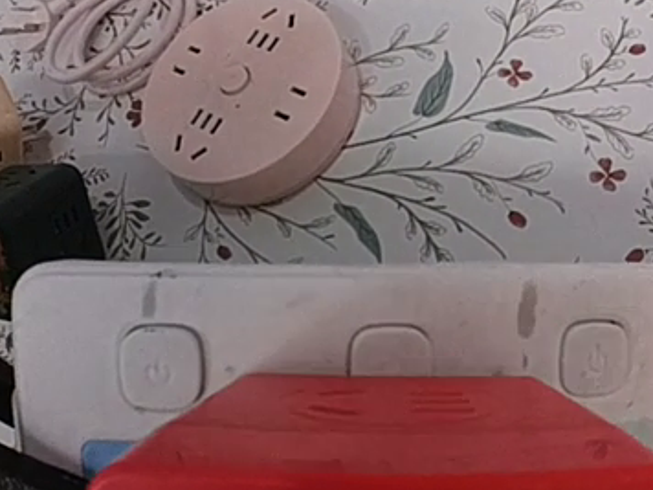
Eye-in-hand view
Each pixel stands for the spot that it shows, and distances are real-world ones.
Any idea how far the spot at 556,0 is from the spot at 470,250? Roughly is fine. 13 centimetres
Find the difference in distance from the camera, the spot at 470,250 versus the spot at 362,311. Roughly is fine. 13 centimetres
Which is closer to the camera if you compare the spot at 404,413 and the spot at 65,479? The spot at 404,413
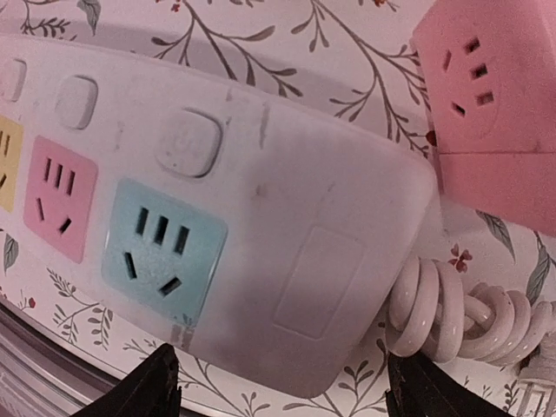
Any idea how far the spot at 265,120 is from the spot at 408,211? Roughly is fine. 4 centimetres
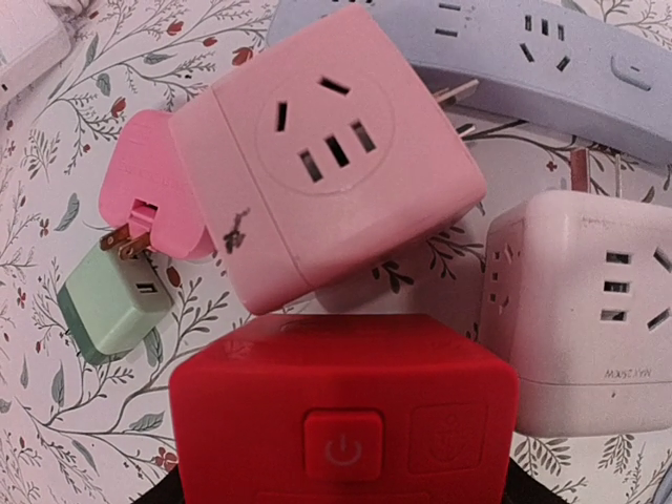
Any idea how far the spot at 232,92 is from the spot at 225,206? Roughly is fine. 3 centimetres
